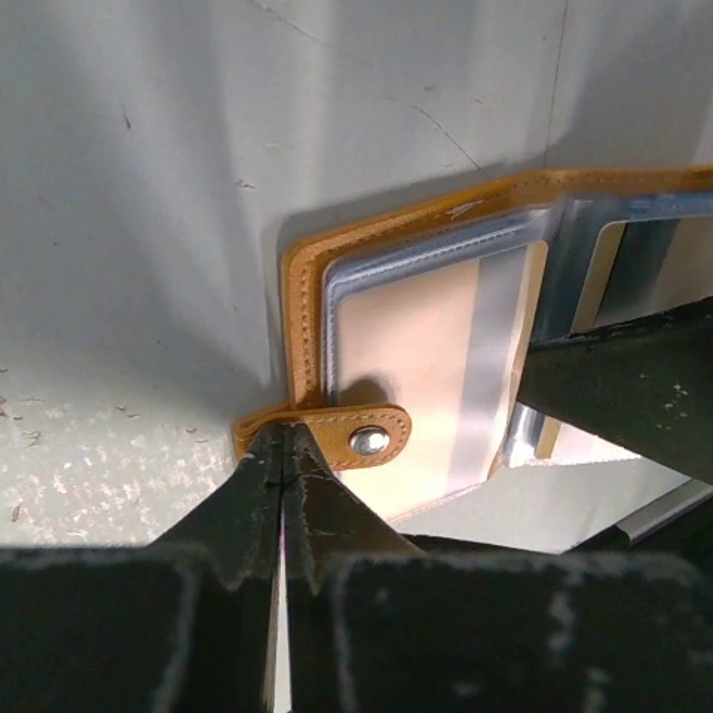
Prompt: What forward distance along the tool axis separates the fingertips from the card holder seen at x=422, y=290? Give it in millimetres. Tell me briefly.
Response: Around 21 millimetres forward.

Prompt: lateral delta fingertips to the card holder seen at x=422, y=290
Give it in millimetres. Tell me briefly.
Response: Roughly 31 millimetres right for the card holder seen at x=422, y=290.

